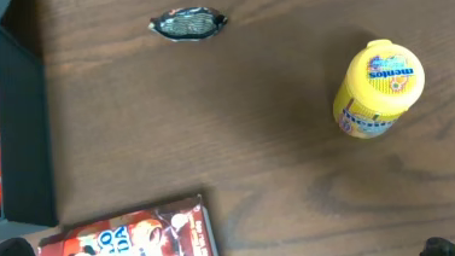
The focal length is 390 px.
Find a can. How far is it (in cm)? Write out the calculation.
Position in the image: (381, 87)
Endpoints: (350, 64), (401, 115)
Span in pixels = √((401 - 350)² + (115 - 64)²) = 72 px
Physical span ≈ 5.5 cm
Depth = focal length · physical span / span in pixels = 390 · 5.5 / 72 = 29.8 cm
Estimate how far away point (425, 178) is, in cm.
35.7
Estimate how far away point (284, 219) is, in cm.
35.6
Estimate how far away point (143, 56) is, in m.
0.425
